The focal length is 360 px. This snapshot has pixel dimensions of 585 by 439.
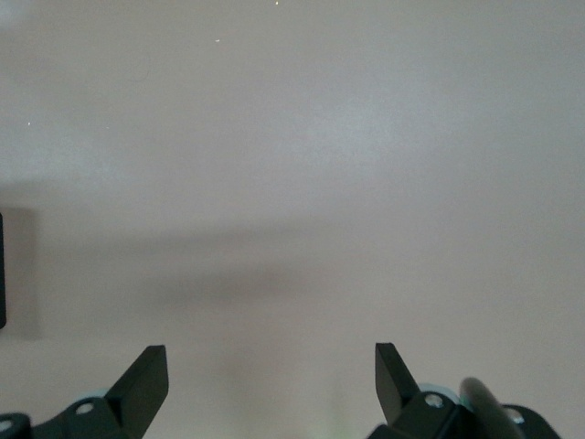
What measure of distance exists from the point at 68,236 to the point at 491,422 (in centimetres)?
71.4

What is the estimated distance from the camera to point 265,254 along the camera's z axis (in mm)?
629

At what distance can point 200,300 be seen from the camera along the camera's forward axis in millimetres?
645

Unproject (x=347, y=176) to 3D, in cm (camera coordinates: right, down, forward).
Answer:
(9.0, -7.5, 60.5)

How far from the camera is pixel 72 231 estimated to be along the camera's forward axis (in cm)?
63.6

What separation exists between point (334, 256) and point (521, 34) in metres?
0.472

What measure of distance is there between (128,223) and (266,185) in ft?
0.847

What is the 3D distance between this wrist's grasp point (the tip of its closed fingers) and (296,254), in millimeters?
463

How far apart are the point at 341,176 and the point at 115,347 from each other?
20.77 inches

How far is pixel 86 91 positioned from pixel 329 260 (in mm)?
512

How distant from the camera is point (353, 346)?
2.120ft

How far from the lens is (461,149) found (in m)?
0.592

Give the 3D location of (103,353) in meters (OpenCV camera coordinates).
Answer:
(-0.363, 0.252, 0.666)

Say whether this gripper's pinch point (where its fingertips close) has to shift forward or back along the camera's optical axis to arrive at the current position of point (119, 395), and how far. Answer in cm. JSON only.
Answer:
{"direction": "back", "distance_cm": 5.0}

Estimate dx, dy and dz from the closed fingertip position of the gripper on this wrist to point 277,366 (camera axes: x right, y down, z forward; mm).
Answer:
(-22, 211, 493)

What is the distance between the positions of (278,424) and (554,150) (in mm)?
695

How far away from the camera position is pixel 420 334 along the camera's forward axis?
63.8 cm

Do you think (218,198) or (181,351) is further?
(181,351)

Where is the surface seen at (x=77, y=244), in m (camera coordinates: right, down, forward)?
(-0.396, 0.043, 0.639)

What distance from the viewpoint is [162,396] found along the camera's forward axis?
148 mm

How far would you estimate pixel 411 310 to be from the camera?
63.3cm

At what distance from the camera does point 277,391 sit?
664 mm

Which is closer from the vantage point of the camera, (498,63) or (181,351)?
(498,63)

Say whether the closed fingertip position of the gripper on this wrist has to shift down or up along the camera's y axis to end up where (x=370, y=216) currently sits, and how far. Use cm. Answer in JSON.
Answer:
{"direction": "up", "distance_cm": 6.8}
